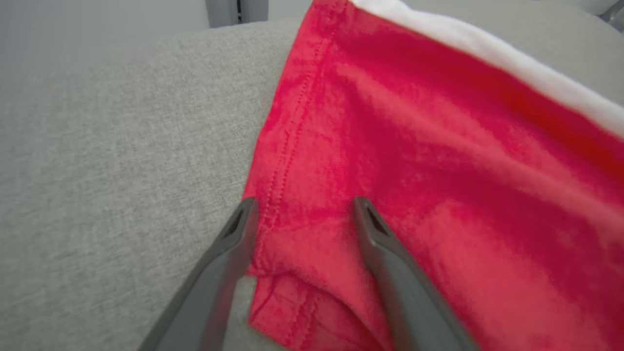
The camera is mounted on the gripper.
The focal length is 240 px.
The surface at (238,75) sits 128 millimeters from the camera.
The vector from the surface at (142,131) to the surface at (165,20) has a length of 427 millimeters.
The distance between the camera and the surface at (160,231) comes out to 86 millimeters.
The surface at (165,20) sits 394 millimeters from the camera.
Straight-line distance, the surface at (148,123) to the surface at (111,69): 47 millimeters.
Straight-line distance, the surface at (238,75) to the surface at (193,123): 39 millimeters.
